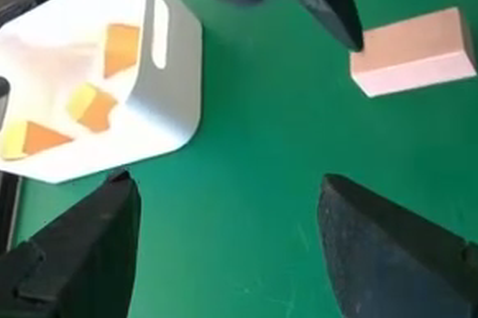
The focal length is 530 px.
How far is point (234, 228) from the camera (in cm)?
35.3
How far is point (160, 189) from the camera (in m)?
0.408
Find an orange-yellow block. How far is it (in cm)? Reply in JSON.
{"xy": [91, 104], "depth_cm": 46.6}
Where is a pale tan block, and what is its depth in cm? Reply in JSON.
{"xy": [416, 56], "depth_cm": 28.9}
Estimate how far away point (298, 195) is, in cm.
33.4
